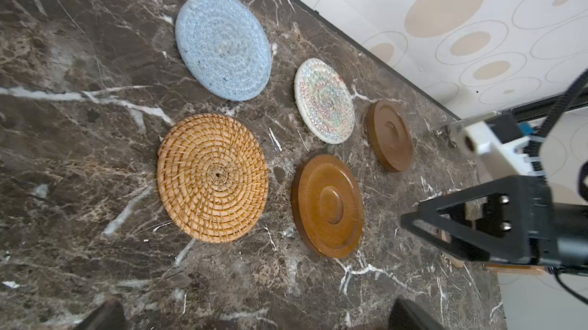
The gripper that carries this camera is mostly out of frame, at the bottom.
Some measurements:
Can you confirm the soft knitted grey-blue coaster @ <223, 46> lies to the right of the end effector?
no
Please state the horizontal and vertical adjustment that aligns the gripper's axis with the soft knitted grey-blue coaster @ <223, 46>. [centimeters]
3.1 cm left, 6.5 cm up
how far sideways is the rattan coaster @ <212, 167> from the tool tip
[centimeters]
3.7 cm left
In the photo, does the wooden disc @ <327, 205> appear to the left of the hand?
no
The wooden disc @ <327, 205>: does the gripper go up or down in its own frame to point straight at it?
down
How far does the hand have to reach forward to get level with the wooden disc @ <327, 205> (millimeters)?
191 mm
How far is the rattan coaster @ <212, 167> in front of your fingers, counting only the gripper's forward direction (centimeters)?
14.5 cm
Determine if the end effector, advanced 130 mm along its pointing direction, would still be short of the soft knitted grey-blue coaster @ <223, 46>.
yes
